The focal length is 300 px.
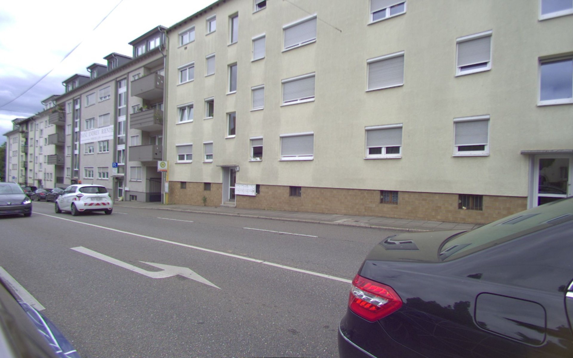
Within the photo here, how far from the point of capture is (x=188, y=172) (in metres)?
21.6

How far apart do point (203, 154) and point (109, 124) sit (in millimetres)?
16861

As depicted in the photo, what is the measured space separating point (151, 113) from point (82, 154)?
734 inches

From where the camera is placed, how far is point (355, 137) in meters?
13.4

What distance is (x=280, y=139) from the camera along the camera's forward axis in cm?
1628

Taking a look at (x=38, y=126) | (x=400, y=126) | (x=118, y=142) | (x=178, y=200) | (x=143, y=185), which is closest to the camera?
(x=400, y=126)

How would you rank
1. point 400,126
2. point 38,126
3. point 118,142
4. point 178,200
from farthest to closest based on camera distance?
point 38,126
point 118,142
point 178,200
point 400,126

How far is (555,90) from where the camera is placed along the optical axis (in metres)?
12.6

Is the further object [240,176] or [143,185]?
[143,185]

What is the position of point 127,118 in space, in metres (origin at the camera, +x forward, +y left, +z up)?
(28.20, 14.66, 5.50)

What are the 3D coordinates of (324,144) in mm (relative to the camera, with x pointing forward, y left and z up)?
(14417, -2049, 1575)

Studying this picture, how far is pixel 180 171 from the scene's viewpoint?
2224 cm

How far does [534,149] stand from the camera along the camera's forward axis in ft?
30.3

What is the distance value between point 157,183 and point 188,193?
21.7 feet

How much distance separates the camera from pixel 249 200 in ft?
58.0

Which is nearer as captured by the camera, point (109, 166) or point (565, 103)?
point (565, 103)

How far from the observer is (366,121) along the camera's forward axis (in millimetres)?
13086

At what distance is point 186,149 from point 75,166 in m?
25.0

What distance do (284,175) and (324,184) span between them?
2.51 m

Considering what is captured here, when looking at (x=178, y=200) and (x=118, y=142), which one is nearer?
(x=178, y=200)

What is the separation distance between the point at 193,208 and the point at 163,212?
192 centimetres

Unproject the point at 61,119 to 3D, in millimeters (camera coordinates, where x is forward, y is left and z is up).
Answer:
(39476, 29297, 7534)

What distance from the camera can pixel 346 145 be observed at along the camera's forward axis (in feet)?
44.9
